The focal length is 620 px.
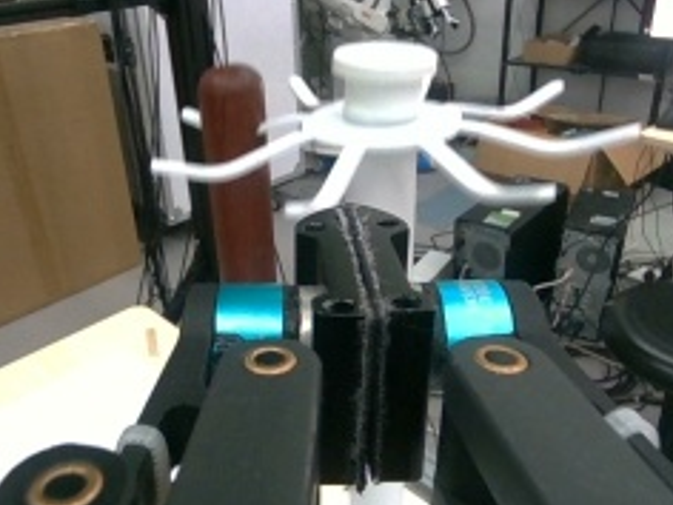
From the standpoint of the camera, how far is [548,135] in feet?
8.755

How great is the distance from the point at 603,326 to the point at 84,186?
1.626 meters

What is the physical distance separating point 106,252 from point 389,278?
2.238 metres

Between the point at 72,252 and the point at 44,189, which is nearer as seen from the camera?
the point at 44,189

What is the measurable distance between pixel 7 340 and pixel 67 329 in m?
0.182

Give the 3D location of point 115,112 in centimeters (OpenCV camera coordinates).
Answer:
(-76.0, -47.9, 205.7)

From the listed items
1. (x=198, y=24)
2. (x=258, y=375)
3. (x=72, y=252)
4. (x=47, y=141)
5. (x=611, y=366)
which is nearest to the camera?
(x=258, y=375)

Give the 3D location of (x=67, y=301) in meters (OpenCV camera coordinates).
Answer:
(-0.927, 0.167, 2.062)

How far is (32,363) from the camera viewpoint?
76.0cm

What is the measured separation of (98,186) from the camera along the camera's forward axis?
206.5cm

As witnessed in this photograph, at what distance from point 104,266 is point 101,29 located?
83.7 centimetres

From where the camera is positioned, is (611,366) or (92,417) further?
(611,366)

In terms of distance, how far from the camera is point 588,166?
2.462 meters

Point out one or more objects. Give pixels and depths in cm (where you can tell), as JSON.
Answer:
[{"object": "white hanging rack", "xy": [383, 121], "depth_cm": 15.1}, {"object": "brown rounded handle", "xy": [240, 226]}]

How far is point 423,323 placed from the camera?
82 millimetres

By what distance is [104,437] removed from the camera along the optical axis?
24.73 inches

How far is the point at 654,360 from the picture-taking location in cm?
106.8

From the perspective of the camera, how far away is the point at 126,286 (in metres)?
2.148
